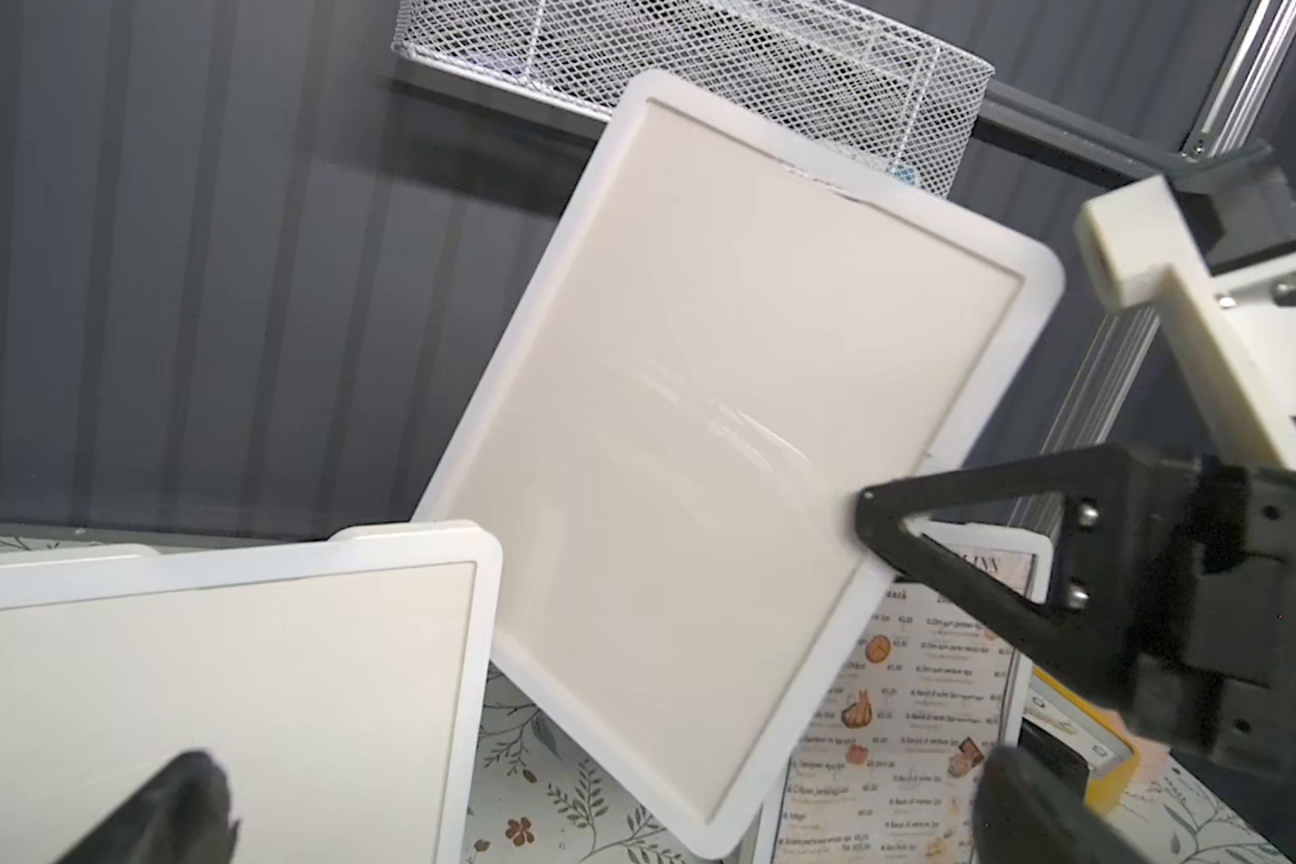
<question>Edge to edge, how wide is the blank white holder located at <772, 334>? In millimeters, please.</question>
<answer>168 mm</answer>
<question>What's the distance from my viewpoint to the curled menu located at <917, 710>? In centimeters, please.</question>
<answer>41.6 cm</answer>
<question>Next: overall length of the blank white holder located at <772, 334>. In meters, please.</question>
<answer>0.241 m</answer>
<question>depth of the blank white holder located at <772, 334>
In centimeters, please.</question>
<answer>29.5 cm</answer>
